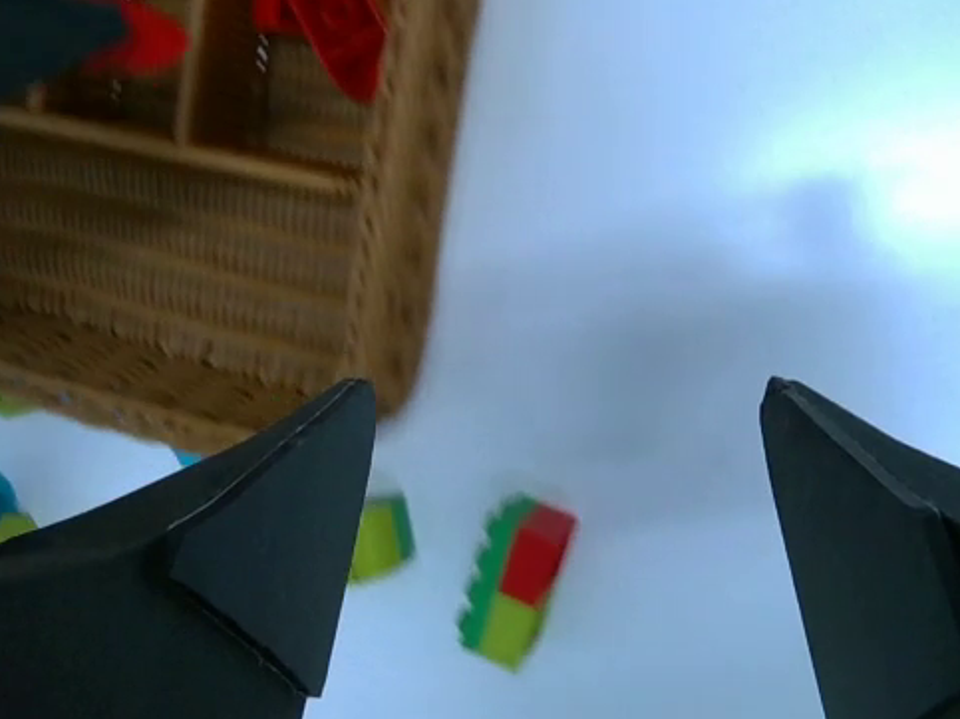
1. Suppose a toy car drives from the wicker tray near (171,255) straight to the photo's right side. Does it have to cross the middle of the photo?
yes
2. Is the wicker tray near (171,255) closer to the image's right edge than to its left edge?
no
